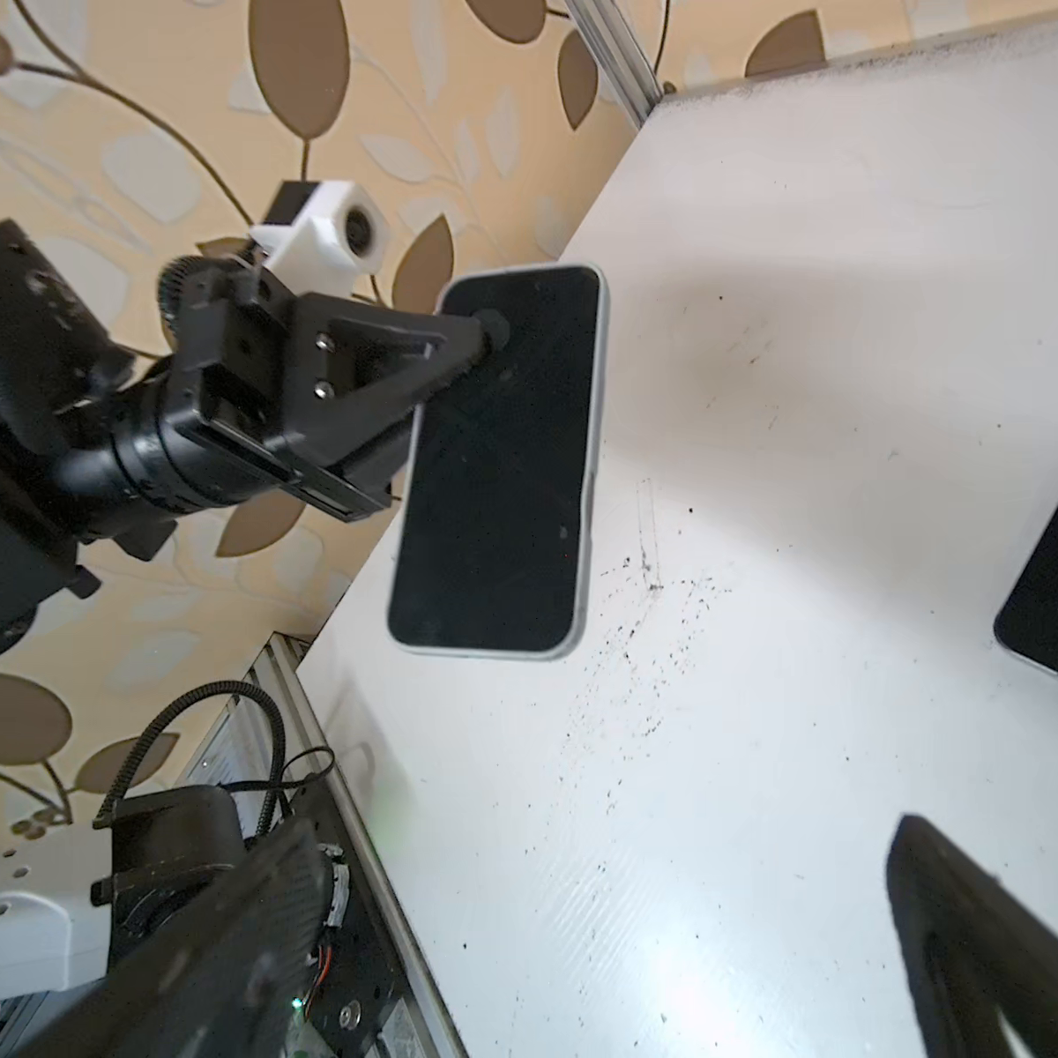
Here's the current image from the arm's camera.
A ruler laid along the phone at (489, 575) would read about 14.8 cm.
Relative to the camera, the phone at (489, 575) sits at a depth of 20.9 cm.
